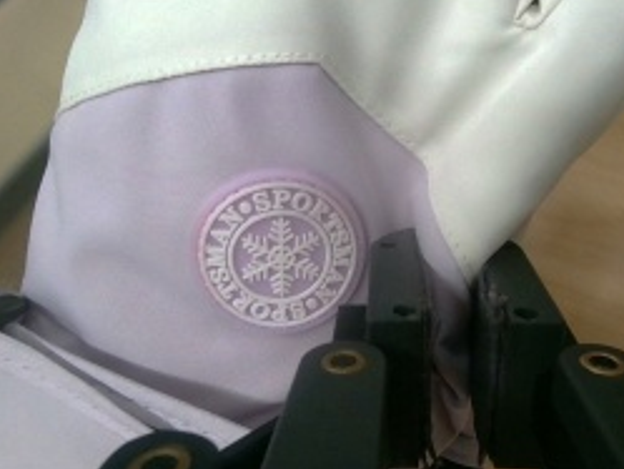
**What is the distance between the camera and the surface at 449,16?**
roughly 8.4 cm

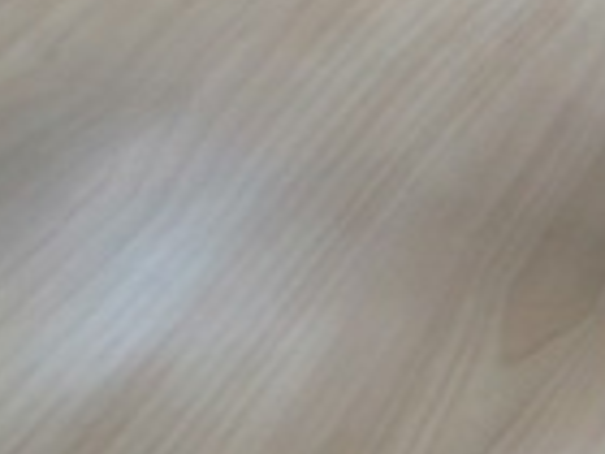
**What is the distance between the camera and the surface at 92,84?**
roughly 31.1 cm

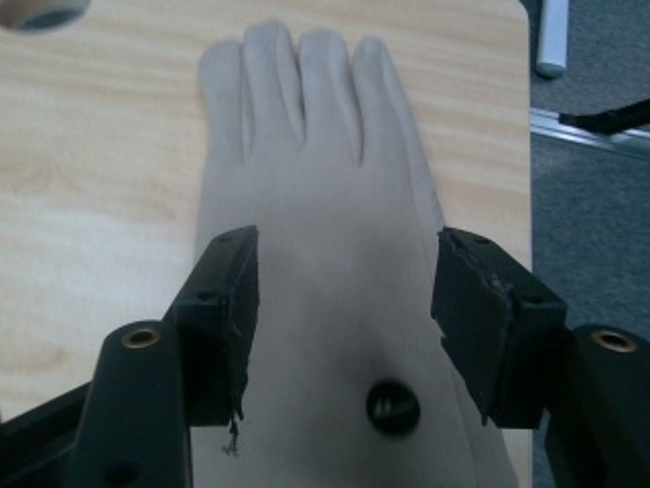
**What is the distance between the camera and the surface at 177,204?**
roughly 16.3 cm

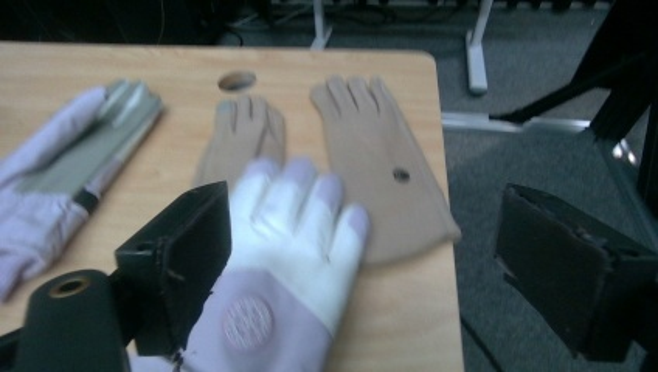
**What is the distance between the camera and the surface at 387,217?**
roughly 27.0 cm

